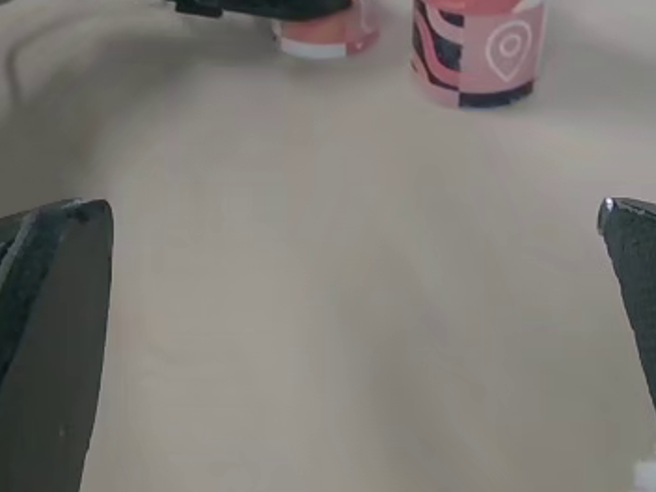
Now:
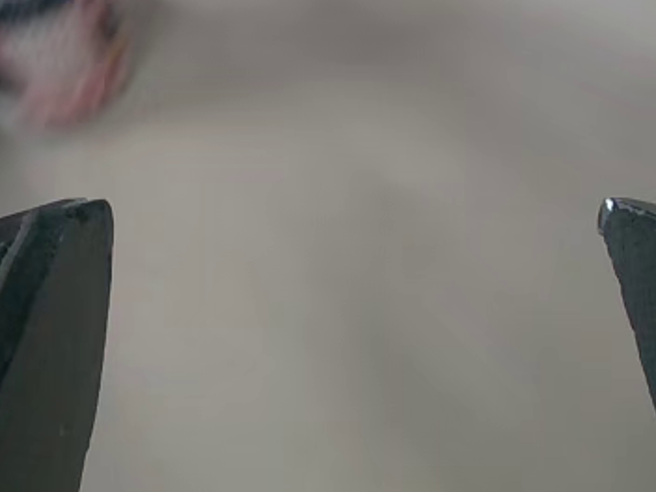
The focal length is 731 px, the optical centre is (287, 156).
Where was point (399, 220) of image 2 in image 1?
[398, 400]
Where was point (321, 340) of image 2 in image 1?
[302, 486]
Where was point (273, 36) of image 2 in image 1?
[336, 174]
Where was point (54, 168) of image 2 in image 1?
hidden
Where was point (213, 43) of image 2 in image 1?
[281, 159]
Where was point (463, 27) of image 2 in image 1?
[503, 235]
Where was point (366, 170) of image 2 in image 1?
[383, 340]
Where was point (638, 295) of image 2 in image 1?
on the gripper
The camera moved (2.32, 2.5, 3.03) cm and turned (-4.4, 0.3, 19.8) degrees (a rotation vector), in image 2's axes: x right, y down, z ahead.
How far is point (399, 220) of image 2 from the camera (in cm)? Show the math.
Match in image 1: (398, 400)
Lens distortion: small
Without the rotation = (398, 400) rotated by (4.4, -0.3, -19.8) degrees = (457, 290)
Shift in y = 290 - 220 = 70 px
Pixels from centre = 290 - 156 = 134 px
Depth = (focal length * move down - pixels from centre * move ahead) / shift = (731 * 2.5 - 134 * 3.03) / 70 = (1827.5 - 406.02) / 70 = 1421.48 / 70 = 20.3 cm
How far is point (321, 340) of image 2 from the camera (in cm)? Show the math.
Match in image 1: (302, 486)
Lens distortion: small
Without the rotation = (302, 486) rotated by (4.4, -0.3, -19.8) degrees = (396, 399)
Shift in x = 396 - 321 = 75 px
Pixels from centre = 396 - 287 = 109 px
Depth = (focal length * move right - pixels from centre * move ahead) / shift = (731 * 2.32 - 109 * 3.03) / 75 = (1695.92 - 330.27) / 75 = 1365.65 / 75 = 18.2 cm
